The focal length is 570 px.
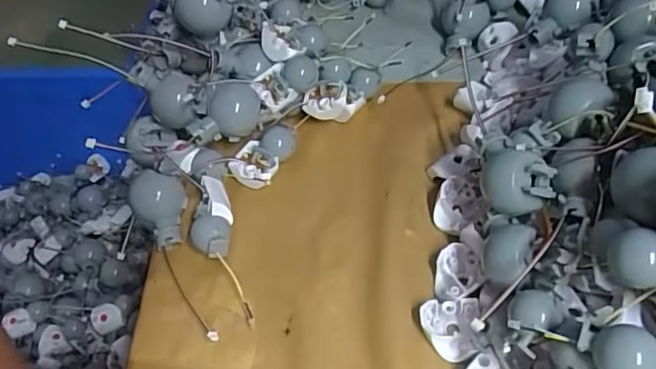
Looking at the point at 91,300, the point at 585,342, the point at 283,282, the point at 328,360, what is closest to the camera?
the point at 585,342

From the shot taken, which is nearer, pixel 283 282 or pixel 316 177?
pixel 283 282

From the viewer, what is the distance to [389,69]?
47.2cm

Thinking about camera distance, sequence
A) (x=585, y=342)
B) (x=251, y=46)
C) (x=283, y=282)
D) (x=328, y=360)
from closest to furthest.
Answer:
(x=585, y=342), (x=328, y=360), (x=283, y=282), (x=251, y=46)

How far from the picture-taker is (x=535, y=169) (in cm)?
30.7

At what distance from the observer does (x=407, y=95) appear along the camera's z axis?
45.8cm

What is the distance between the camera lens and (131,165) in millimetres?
835

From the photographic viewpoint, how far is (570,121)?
0.32 m

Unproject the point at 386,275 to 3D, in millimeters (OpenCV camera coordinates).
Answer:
(35, 54, 344)

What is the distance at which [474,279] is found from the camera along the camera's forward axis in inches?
12.98

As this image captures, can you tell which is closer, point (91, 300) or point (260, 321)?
point (260, 321)

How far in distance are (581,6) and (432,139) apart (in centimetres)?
14.7

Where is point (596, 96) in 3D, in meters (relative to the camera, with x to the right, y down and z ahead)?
(0.148, -0.049, 0.316)

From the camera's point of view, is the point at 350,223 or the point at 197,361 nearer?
the point at 197,361

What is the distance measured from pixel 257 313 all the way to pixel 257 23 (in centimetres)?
24.2

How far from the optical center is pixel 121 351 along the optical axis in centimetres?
60.0

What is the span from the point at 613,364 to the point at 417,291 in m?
0.12

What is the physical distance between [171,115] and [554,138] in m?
0.25

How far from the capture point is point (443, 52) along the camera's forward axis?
47.5 cm

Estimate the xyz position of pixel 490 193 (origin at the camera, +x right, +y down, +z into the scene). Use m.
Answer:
(0.092, 0.005, 0.325)

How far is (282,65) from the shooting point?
1.365ft

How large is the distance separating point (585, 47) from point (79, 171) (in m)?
0.72

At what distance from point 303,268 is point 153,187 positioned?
0.356 feet
